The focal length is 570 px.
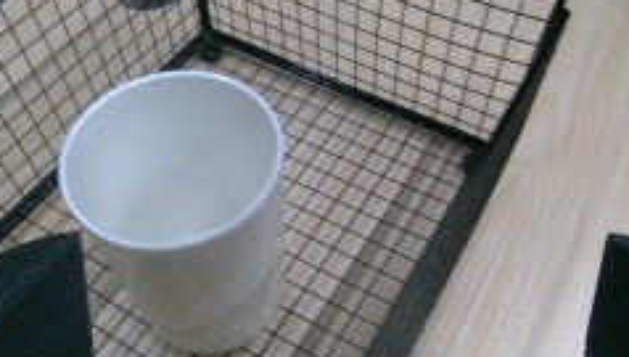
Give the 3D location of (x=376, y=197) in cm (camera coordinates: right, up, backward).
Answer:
(3.3, -1.0, -30.6)

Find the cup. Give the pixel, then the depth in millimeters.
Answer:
[178, 207], 255 millimeters

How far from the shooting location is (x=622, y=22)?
0.397 meters

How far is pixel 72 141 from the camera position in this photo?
0.187 m

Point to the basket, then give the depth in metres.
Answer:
[389,22], 0.395 metres

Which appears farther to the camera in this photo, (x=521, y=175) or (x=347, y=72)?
(x=347, y=72)

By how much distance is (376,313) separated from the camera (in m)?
0.266

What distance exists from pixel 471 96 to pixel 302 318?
17.6 centimetres

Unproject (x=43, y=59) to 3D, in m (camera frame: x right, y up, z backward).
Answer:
(-0.177, 0.078, -0.370)

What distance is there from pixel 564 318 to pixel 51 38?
1.158 ft

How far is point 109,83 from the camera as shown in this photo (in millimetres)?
341

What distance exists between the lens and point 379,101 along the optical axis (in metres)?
0.343

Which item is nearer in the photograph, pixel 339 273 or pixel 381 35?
pixel 339 273

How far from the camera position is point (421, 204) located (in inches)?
11.92

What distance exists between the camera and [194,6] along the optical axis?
1.331 feet

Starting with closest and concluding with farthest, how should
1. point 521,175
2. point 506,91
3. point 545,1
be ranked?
point 521,175
point 506,91
point 545,1

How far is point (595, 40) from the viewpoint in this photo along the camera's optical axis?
0.386 m

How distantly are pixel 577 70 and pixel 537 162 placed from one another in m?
0.084

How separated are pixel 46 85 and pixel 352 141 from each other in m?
0.192
